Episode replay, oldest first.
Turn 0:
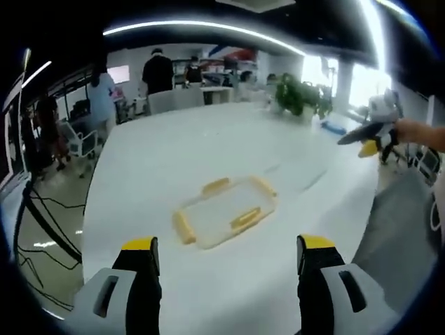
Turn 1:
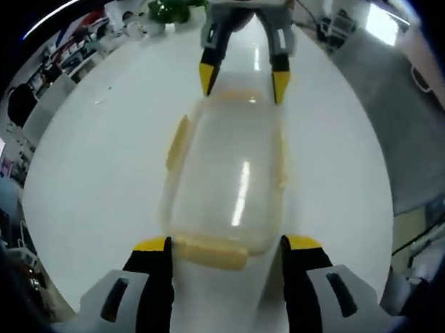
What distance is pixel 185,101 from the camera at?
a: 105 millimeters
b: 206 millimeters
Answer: b: 206 millimeters
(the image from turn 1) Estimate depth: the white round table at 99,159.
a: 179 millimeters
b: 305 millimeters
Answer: a: 179 millimeters
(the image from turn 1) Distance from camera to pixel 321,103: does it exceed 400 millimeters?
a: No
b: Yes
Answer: a: No
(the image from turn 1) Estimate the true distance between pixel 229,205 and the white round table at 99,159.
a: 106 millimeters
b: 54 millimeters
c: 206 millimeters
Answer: c: 206 millimeters
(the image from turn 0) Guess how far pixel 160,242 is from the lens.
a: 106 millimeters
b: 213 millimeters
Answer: b: 213 millimeters
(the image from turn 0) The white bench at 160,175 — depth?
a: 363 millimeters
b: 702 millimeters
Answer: a: 363 millimeters
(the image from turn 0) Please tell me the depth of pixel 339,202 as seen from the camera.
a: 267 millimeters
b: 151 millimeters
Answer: a: 267 millimeters
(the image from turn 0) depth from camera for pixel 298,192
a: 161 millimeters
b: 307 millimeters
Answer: b: 307 millimeters
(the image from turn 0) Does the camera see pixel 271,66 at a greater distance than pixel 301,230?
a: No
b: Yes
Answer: b: Yes
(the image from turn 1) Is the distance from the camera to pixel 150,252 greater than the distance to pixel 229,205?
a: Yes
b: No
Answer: b: No
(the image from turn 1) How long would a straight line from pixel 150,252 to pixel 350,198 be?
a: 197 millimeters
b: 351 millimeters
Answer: a: 197 millimeters
